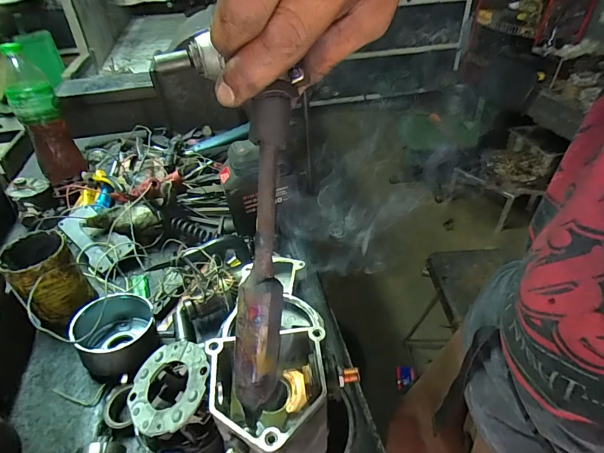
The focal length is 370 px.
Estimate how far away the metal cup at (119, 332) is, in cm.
45.7
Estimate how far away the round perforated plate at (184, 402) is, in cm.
31.1
